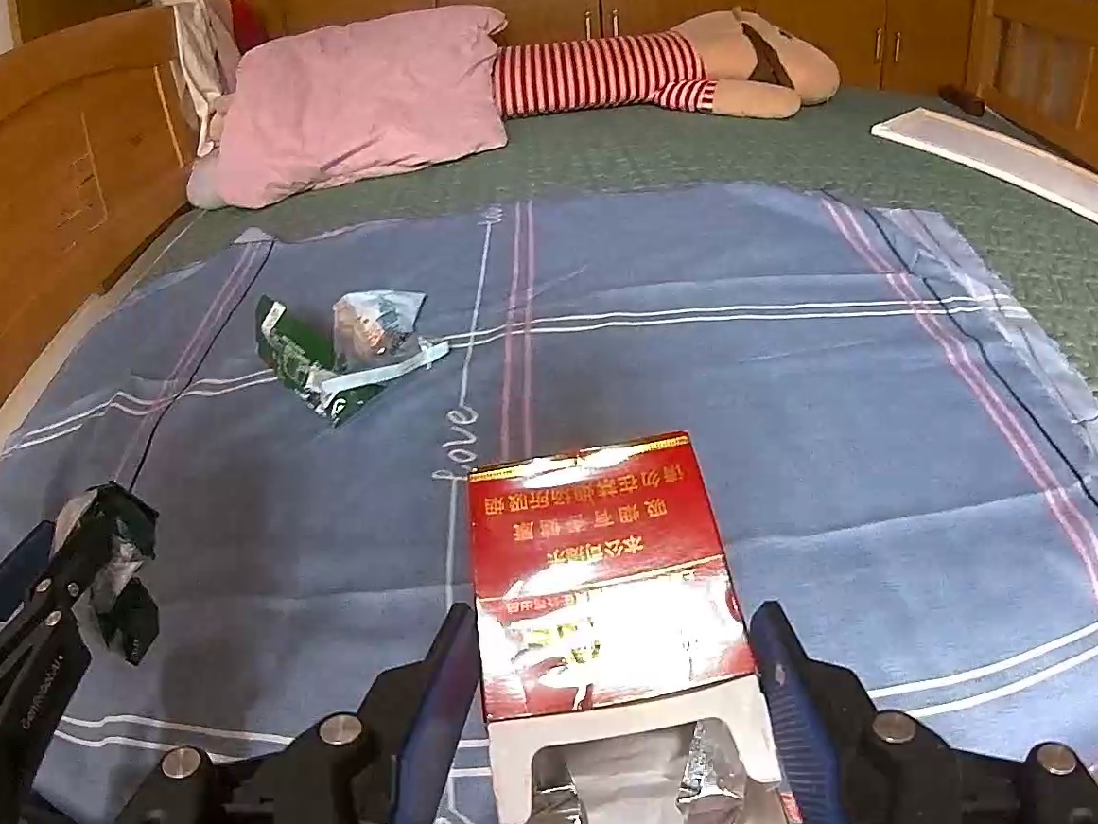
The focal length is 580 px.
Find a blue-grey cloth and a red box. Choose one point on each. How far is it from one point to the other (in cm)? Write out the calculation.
Blue-grey cloth: at (915, 475), depth ≈ 32.1 cm
Red box: at (610, 624), depth ≈ 11.4 cm
Offset across the image ≈ 18.1 cm
Depth offset = 32.1 - 11.4 = 20.7 cm
Distance = √(offset across the image² + depth offset²) = √(18.1² + 20.7²) = 27.5 cm
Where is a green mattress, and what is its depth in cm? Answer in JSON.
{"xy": [1062, 254], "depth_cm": 55.4}
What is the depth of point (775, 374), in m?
0.386
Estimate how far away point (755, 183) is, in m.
0.639
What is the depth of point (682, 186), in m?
0.638
